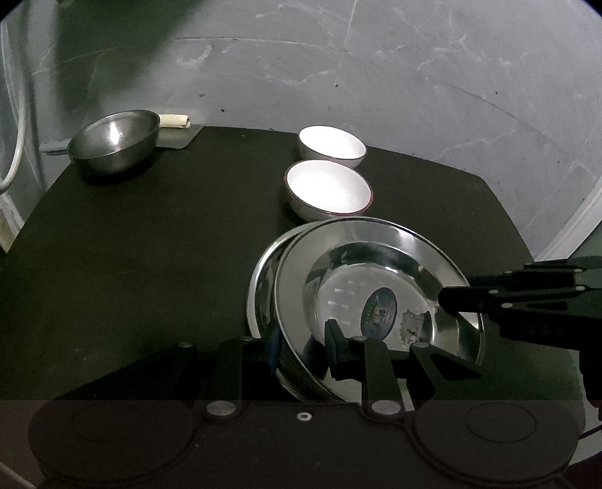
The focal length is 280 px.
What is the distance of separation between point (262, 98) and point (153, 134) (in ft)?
0.603

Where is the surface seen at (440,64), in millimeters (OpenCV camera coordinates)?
(210, -306, 321)

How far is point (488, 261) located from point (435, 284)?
0.548 feet

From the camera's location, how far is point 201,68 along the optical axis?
32.4 centimetres

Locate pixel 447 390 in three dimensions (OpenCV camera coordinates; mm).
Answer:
(39, 35, 63)

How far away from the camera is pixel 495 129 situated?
399mm

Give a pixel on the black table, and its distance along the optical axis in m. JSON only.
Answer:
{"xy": [150, 245], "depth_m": 0.237}

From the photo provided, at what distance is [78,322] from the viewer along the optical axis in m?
0.174

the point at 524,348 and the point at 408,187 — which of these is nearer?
the point at 524,348

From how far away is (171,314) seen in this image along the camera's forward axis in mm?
201

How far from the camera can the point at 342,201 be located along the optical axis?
28.0 centimetres

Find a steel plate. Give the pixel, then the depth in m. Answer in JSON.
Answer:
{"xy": [376, 285], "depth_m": 0.210}

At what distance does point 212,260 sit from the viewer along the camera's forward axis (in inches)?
9.44

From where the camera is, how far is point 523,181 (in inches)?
19.12

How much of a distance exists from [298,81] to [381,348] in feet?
1.305

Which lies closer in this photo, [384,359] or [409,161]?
[384,359]

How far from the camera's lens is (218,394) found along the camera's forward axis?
2.56 inches

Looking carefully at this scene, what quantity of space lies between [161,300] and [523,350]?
37.0 cm
